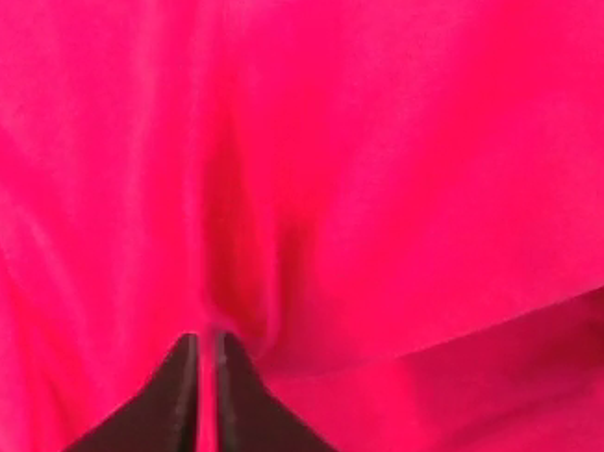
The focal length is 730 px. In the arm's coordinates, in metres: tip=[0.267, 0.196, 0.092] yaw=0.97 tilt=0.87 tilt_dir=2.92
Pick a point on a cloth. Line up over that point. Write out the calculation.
Cloth: at (415, 99)
Spot straight below the gripper: (294, 308)
Gap right in the image: about 0.032 m
Gap up in the image: about 0.056 m
Image right, in the arm's axes = (cos(yaw), sin(yaw)) = (cos(0.97), sin(0.97)) = (0.565, 0.825)
Image up, in the arm's axes = (-sin(yaw), cos(yaw)) = (-0.825, 0.565)
Move = gap right * image right + gap up * image up = 0.032 * (0.565, 0.825) + 0.056 * (-0.825, 0.565) = (-0.028, 0.058) m
Target = tip + move = (0.267, 0.196) + (-0.028, 0.058) = (0.239, 0.254) m
Length of the move = sqrt((-0.028)^2 + 0.058^2) = 0.064 m
Lined up already (within 0.02 m)? 0.064 >= 0.02, so no
